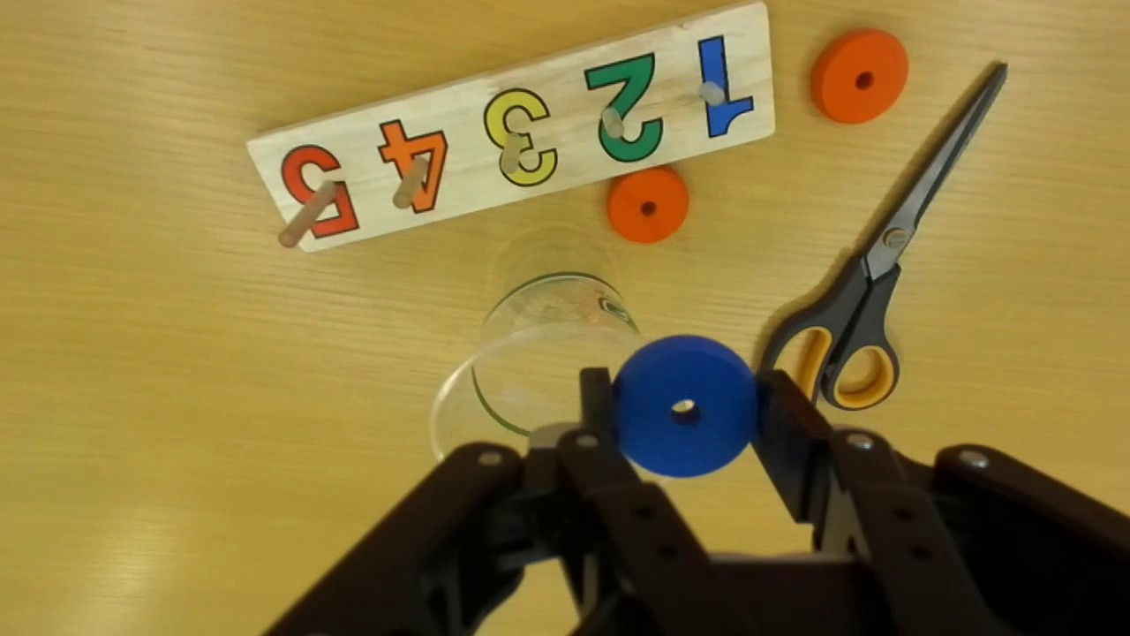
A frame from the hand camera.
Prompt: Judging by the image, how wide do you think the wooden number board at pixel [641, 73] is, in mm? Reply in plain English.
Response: Side to side, the width of the wooden number board at pixel [641, 73] is about 53 millimetres.

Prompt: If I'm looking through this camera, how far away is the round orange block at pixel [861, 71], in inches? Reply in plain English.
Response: Along the camera's viewing axis, the round orange block at pixel [861, 71] is 10.2 inches out.

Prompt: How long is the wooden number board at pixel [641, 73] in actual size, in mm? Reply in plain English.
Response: Measured end to end, the wooden number board at pixel [641, 73] is approximately 214 millimetres.

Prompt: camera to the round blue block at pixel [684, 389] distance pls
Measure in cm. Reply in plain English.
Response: The z-distance from the camera to the round blue block at pixel [684, 389] is 16.2 centimetres.

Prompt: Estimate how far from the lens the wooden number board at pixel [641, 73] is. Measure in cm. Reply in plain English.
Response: The wooden number board at pixel [641, 73] lies at roughly 26.0 centimetres from the camera.

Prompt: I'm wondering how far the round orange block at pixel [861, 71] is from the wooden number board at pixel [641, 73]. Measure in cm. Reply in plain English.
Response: The real-world distance between the wooden number board at pixel [641, 73] and the round orange block at pixel [861, 71] is approximately 8.8 centimetres.

